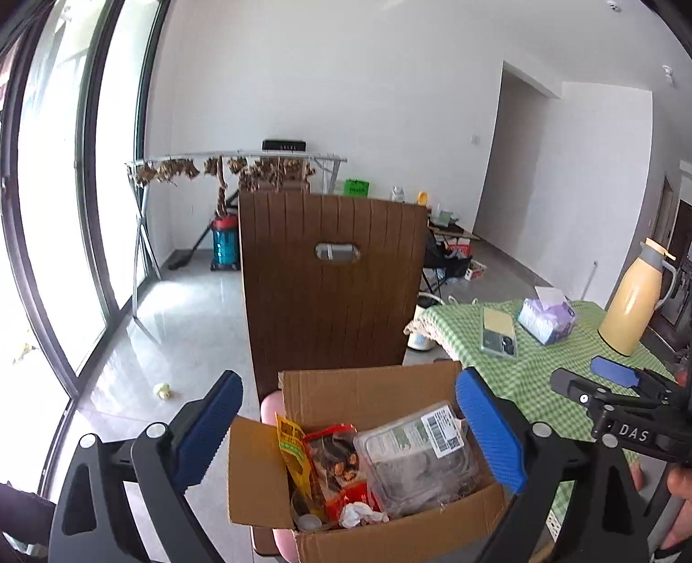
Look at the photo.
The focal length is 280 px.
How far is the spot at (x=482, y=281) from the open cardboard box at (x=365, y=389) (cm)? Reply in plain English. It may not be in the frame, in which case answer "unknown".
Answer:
They're about 266.9 cm apart.
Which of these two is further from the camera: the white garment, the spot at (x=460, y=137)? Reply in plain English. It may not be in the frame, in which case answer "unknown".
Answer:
unknown
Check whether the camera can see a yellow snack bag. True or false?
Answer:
True
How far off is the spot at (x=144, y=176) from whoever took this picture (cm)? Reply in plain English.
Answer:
Estimated at 113.3 cm.
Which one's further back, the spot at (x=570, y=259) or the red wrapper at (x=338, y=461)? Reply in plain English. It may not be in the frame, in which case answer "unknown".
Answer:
That would be the spot at (x=570, y=259).
